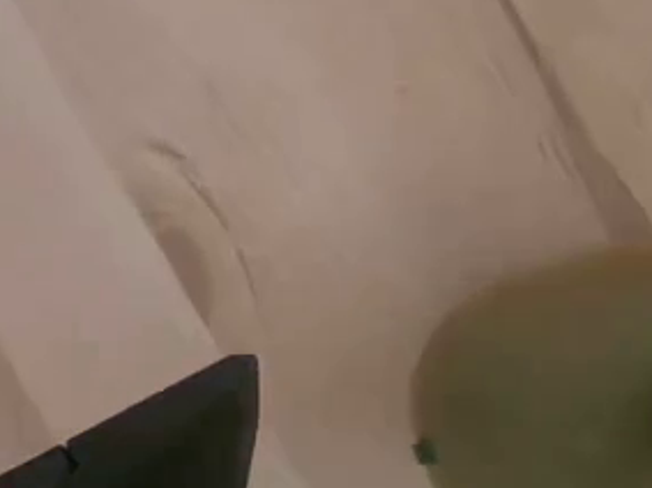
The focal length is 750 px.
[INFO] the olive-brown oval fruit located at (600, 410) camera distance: 5 inches
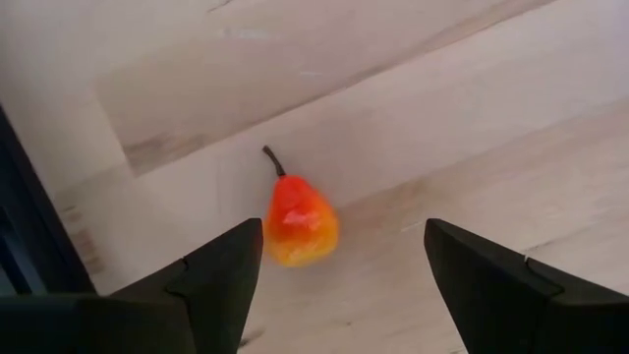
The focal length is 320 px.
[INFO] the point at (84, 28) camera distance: 5 inches
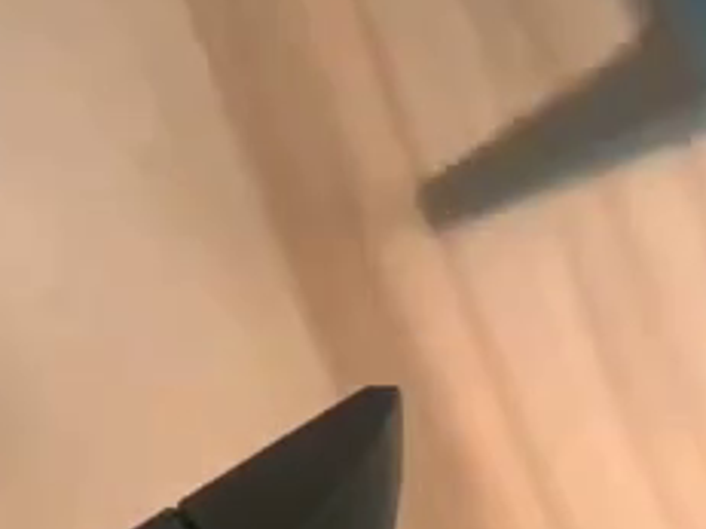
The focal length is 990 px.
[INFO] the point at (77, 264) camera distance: 11 inches
